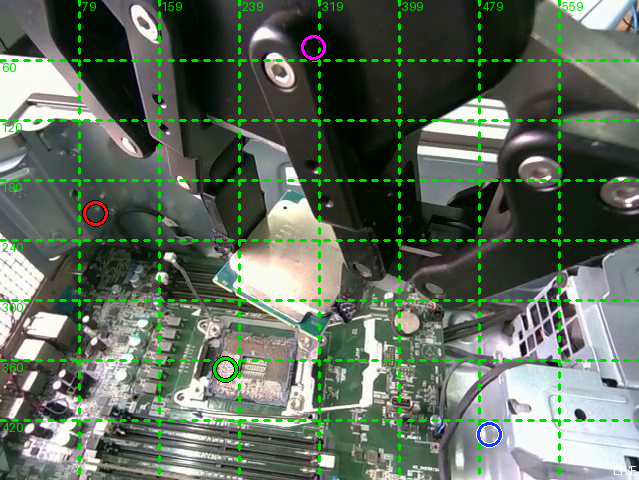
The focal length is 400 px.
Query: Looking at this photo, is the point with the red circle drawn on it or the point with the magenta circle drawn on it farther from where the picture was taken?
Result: The point with the red circle drawn on it is deeper.
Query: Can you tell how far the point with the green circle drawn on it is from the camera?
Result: Around 11.5 inches.
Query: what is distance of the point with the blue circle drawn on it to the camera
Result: The depth is 11.2 inches.
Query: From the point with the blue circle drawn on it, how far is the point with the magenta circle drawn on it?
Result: Around 12.1 inches.
